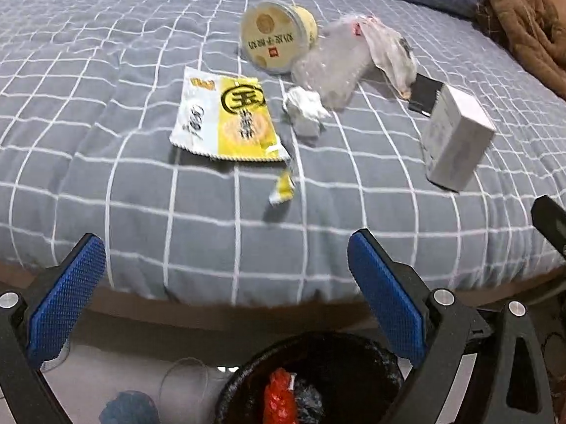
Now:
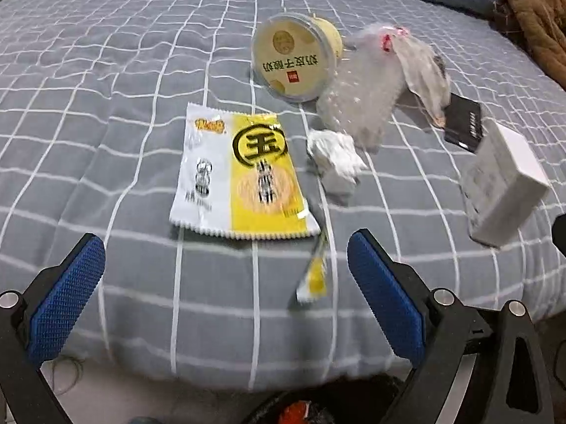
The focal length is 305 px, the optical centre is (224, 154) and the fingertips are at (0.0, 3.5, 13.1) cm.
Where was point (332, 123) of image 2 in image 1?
[303, 86]
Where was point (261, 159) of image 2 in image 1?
[244, 109]
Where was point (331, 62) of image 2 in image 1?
[305, 39]
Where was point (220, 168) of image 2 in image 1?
[210, 113]
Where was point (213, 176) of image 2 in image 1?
[204, 118]
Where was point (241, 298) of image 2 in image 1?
[225, 210]
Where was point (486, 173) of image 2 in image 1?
[439, 125]
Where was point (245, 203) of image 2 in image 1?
[229, 137]
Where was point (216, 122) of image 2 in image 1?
[208, 81]
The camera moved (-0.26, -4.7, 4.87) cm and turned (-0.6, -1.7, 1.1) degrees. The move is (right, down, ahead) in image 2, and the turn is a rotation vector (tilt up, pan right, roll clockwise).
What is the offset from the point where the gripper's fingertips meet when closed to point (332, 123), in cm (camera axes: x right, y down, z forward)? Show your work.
In image 1: (303, 86)
Lens distortion: small
With the camera's turn undone = (303, 86) rotated by (0.6, 1.7, -1.1) degrees = (312, 80)
Parallax in y = 80 - 123 = -43 px
Pixels from centre = 80 - 154 = -74 px
Depth = (focal length × move down - pixels from centre × move ahead) / parallax = (305 × (-4.7) - (-74) × 4.87) / (-43) = (-1433.5 - (-360.38)) / (-43) = -1073.12 / (-43) = 25.0 cm
Right of the camera ≈ 9.2 cm
Down from the camera ≈ -2.7 cm
From the fingertips = (right, down, depth) - fingertips = (9.2, -2.7, 25.0) - (0.0, 3.5, 13.1) = (9.2, -6.2, 11.9) cm
Would the fingertips close on that exact spot? no
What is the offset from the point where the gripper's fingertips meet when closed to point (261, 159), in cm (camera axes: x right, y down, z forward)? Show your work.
In image 1: (244, 109)
Lens distortion: small
With the camera's turn undone = (244, 109) rotated by (0.6, 1.7, -1.1) degrees = (252, 105)
Parallax in y = 105 - 159 = -54 px
Pixels from centre = 105 - 154 = -49 px
Depth = (focal length × move down - pixels from centre × move ahead) / parallax = (305 × (-4.7) - (-49) × 4.87) / (-54) = (-1433.5 - (-238.63)) / (-54) = -1194.87 / (-54) = 22.1 cm
Right of the camera = (x - centre x) × depth / focal length = (261 - 224) × 22.1 / 305 = 2.7 cm
Down from the camera = (y - centre y) × depth / focal length = (159 - 154) × 22.1 / 305 = 0.4 cm
From the fingertips = (right, down, depth) - fingertips = (2.7, 0.4, 22.1) - (0.0, 3.5, 13.1) = (2.7, -3.1, 9.0) cm
Would the fingertips close on that exact spot? no
